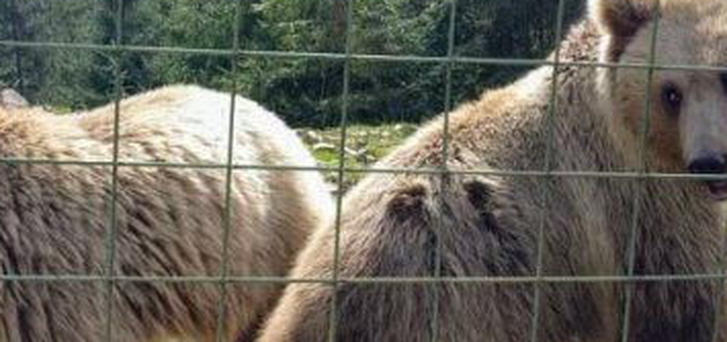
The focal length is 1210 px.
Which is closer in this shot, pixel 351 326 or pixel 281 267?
pixel 351 326

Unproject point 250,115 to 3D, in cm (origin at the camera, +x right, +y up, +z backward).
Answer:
(-51, 25, -547)

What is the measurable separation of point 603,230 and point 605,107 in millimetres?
416

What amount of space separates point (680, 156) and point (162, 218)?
2045mm

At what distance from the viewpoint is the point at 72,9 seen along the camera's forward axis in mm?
20217

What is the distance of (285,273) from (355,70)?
10.2 m

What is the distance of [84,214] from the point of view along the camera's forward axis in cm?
465

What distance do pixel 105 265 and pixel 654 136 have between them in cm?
214

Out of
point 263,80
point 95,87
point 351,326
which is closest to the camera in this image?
point 351,326

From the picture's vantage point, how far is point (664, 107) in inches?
158

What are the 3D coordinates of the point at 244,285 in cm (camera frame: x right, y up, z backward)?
(-49, -47, -497)

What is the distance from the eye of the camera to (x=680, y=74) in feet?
12.8

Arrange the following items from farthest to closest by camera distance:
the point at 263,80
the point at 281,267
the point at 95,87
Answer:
the point at 95,87 → the point at 263,80 → the point at 281,267

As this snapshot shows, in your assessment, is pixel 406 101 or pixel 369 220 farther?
pixel 406 101

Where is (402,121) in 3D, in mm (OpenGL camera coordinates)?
(466, 594, -14576)

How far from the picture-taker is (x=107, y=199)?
4.74 m

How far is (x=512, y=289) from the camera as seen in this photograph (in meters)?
3.84

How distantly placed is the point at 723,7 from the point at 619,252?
88 centimetres

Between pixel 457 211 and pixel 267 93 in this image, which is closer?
pixel 457 211

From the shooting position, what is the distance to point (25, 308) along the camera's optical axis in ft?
14.5

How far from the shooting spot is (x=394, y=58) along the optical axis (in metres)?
2.59

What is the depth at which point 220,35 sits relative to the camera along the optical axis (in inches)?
760

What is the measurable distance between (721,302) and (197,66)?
594 inches
